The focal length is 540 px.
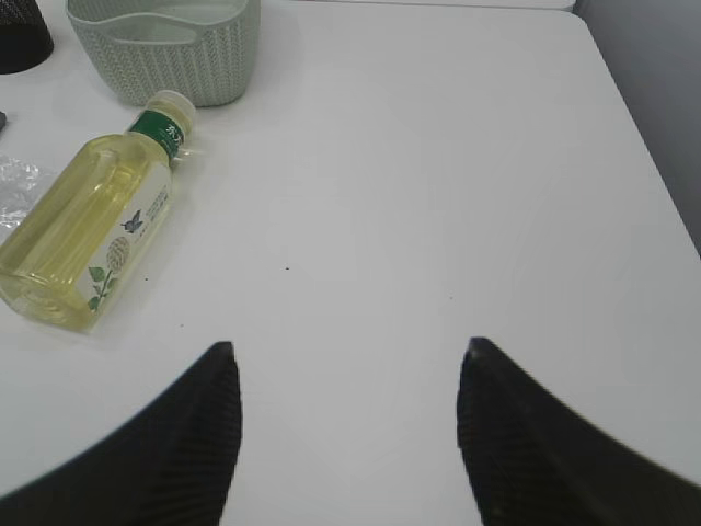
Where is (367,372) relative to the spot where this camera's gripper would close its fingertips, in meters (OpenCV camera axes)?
(0.011, 0.060, 0.233)

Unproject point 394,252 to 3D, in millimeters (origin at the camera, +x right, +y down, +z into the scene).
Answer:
(33, 8, 416)

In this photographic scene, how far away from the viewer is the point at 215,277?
39.5 centimetres

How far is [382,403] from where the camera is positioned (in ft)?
1.122

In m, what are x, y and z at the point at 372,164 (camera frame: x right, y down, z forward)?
(0.018, -0.068, 0.474)

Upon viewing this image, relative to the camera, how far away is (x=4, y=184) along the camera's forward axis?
44.2 cm

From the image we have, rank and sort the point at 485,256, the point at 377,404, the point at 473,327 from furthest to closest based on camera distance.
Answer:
the point at 485,256
the point at 473,327
the point at 377,404

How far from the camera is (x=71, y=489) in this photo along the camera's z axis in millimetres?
68

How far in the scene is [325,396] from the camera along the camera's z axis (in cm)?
34.3

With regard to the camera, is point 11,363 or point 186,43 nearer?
point 11,363

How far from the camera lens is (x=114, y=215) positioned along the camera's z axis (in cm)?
36.0

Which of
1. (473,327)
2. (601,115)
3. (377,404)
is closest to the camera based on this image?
(377,404)

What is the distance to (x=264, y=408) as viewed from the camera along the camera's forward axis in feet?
1.106

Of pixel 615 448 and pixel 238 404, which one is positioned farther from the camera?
pixel 238 404

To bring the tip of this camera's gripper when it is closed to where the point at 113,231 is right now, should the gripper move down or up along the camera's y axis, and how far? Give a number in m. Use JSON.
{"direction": "up", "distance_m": 0.032}

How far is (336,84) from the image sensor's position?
54.2 cm

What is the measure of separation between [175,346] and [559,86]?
1.467ft

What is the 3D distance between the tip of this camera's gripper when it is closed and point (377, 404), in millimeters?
234

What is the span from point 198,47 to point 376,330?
276 millimetres

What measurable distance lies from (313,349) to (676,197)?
0.427m

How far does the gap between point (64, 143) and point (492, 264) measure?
14.96 inches

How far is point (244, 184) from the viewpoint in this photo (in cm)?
45.4

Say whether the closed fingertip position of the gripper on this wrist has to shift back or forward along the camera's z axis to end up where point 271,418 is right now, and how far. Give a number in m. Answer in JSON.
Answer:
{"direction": "forward", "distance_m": 0.212}

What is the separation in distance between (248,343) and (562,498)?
313 mm

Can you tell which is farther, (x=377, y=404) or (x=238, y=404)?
(x=377, y=404)

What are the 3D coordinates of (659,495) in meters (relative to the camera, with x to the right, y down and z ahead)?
(0.036, 0.030, 0.064)

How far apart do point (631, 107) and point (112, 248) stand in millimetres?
572
